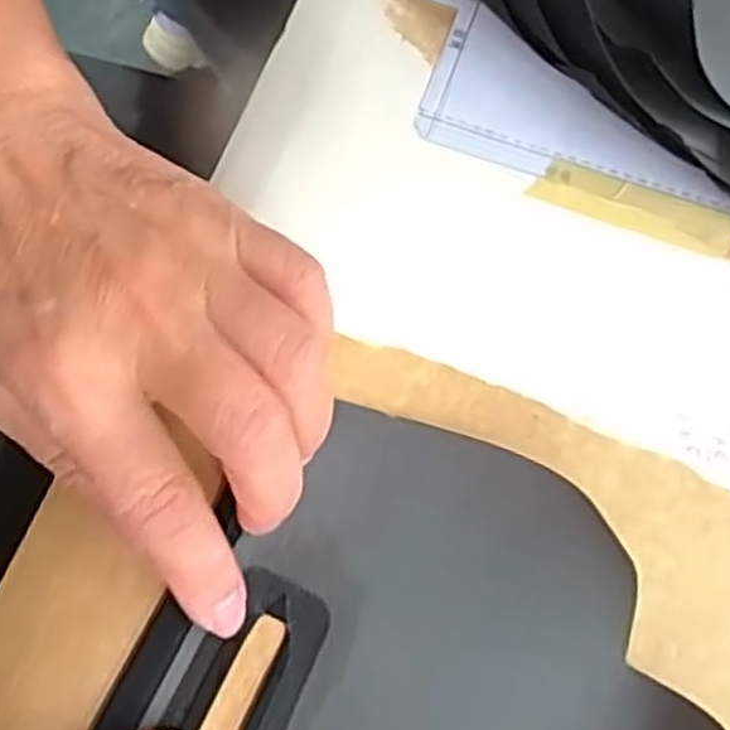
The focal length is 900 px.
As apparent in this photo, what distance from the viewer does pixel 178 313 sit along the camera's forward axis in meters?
0.229

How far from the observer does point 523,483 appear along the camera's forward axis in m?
0.265

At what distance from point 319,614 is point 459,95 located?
6.76 inches

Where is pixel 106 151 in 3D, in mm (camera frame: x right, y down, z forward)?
(-73, -60, 251)

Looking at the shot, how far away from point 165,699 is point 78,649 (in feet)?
0.092

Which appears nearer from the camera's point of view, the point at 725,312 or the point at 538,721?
the point at 538,721

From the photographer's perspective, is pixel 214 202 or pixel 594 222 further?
pixel 594 222

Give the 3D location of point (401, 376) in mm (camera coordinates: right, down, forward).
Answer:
(12, 2, 284)

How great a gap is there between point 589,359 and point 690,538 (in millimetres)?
57

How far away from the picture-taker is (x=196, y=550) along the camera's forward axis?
24.3cm

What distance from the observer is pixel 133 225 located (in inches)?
9.24

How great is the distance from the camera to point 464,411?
0.280m

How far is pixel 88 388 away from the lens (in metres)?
0.227

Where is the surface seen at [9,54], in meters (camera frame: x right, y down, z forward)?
(-0.099, -0.086, 0.244)

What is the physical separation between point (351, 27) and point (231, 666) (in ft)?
0.687

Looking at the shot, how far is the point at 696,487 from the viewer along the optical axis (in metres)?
0.274

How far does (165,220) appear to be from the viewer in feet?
0.792

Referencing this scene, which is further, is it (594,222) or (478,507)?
(594,222)

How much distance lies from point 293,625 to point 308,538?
0.023 metres

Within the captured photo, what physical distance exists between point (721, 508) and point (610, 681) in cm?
5.9

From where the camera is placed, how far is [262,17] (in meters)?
0.533
